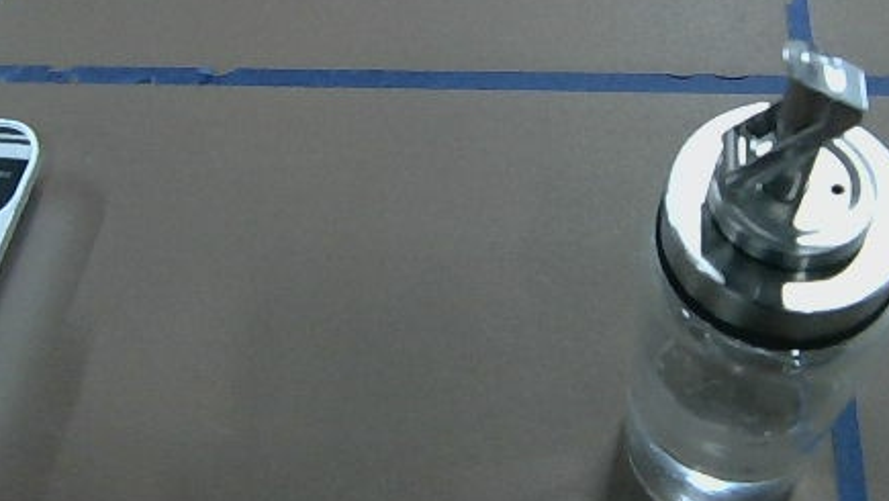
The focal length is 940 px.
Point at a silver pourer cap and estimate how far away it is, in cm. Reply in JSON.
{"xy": [787, 213], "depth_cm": 18.7}
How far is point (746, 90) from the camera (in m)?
0.41
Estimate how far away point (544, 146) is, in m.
0.40
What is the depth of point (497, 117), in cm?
41.0
